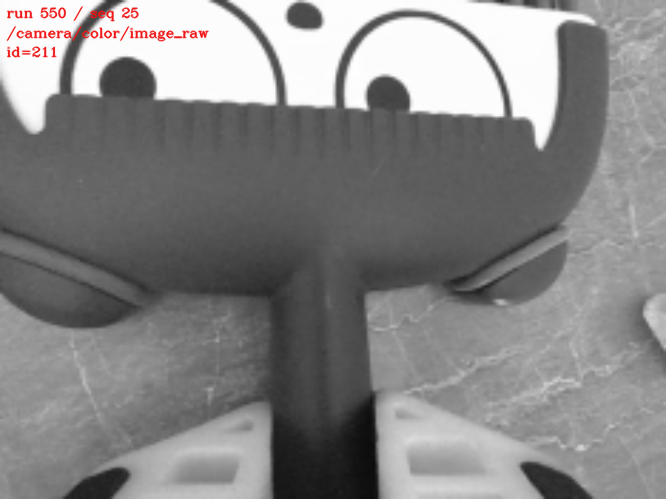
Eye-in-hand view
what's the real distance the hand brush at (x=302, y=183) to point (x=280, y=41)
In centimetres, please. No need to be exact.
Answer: 3
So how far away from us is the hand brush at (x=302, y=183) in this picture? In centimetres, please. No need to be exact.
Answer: 8
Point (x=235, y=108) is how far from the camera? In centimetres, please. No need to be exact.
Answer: 8
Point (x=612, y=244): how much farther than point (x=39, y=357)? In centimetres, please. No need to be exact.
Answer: 4
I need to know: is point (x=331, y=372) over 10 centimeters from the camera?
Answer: No.
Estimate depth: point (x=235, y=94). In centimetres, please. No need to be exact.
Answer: 9
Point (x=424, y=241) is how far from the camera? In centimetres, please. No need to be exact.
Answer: 9
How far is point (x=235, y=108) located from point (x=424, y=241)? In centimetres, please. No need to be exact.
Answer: 4
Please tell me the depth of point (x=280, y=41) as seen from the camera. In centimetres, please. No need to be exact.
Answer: 9
